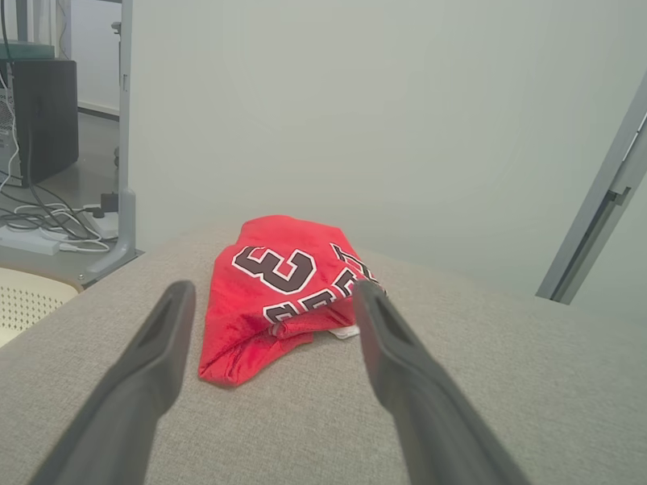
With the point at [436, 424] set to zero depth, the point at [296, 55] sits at 70 centimeters.
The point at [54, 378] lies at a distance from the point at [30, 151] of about 147 centimeters.
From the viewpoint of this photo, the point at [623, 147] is 72 centimeters away.
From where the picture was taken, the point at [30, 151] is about 135 centimeters away.
